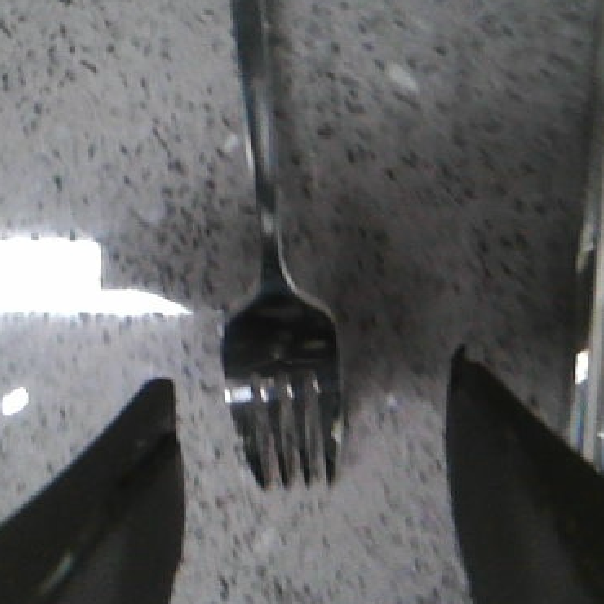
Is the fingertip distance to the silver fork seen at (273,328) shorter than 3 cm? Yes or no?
No.

